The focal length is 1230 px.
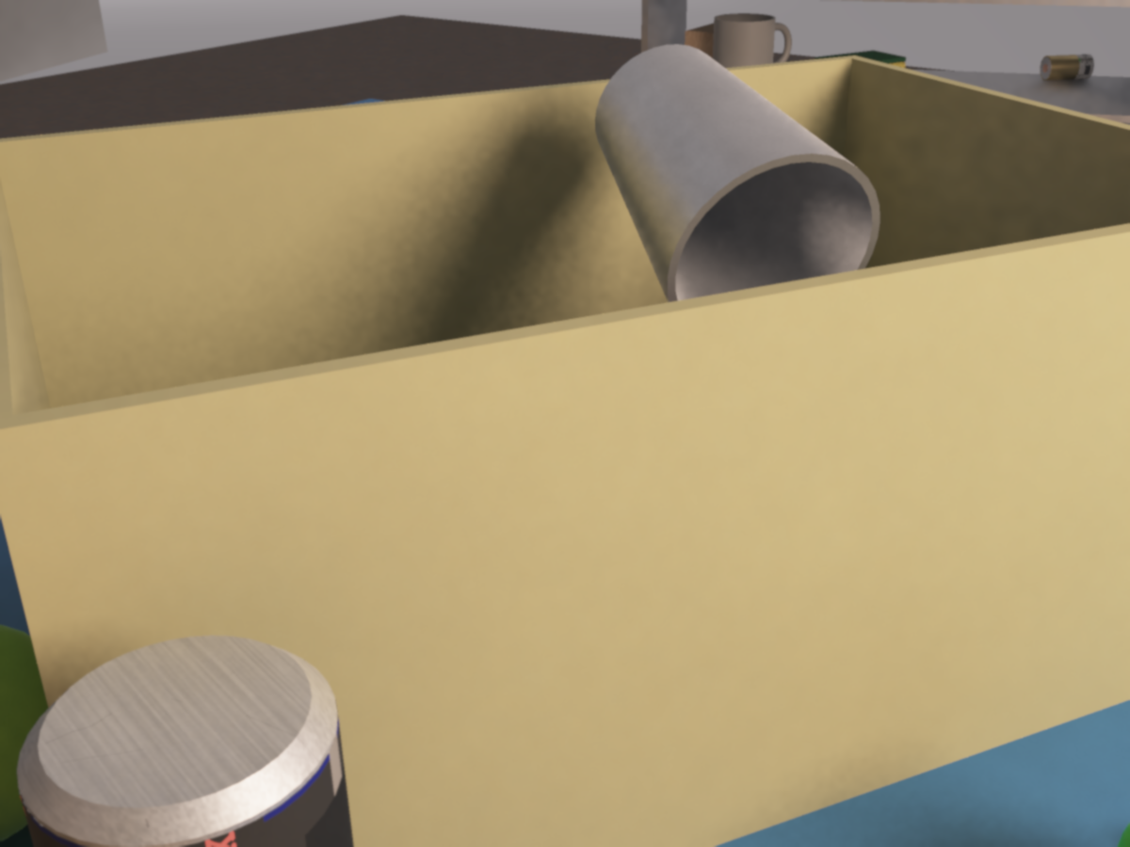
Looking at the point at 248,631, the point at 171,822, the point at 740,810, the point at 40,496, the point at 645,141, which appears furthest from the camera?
the point at 645,141

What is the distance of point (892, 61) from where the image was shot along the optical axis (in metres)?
1.650

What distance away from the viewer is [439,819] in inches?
12.30

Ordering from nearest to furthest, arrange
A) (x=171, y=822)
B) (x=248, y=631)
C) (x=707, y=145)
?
1. (x=171, y=822)
2. (x=248, y=631)
3. (x=707, y=145)

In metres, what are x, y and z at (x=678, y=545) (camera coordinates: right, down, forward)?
(0.028, 0.031, 0.308)

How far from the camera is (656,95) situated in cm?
44.2

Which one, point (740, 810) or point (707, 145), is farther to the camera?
point (707, 145)

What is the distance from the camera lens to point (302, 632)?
0.274 metres

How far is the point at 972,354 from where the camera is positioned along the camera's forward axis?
322 millimetres

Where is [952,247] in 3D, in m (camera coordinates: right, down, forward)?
(0.167, -0.076, 0.531)

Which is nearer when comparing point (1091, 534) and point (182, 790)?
point (182, 790)

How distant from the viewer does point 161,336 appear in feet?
1.615

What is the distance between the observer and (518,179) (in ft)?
1.729

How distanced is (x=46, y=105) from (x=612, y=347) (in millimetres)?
4588

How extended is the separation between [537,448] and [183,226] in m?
0.258

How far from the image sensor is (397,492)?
0.882 ft

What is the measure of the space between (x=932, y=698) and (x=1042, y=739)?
5.4 centimetres

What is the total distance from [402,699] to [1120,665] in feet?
0.822

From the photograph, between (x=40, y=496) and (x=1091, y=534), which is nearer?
(x=40, y=496)

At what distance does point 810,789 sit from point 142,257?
0.314m

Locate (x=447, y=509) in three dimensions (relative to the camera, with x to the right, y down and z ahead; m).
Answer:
(-0.026, 0.019, 0.276)

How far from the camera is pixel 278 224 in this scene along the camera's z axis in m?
0.493

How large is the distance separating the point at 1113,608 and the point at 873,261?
0.237 metres
